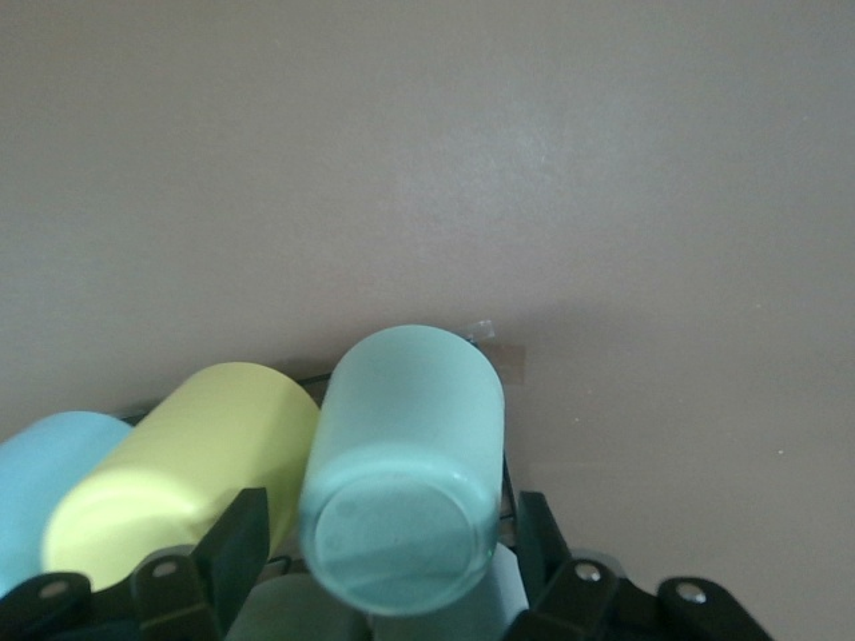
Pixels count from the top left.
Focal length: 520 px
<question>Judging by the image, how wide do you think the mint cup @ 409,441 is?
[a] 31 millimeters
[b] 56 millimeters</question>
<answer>b</answer>
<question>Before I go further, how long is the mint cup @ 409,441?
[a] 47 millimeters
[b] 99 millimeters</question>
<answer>b</answer>
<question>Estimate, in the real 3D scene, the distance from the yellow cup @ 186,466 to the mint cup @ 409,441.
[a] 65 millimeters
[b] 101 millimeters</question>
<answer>a</answer>
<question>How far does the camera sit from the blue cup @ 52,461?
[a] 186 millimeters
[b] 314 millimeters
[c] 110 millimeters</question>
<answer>a</answer>
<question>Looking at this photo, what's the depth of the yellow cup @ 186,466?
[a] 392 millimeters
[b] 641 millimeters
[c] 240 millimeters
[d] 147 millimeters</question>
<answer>d</answer>
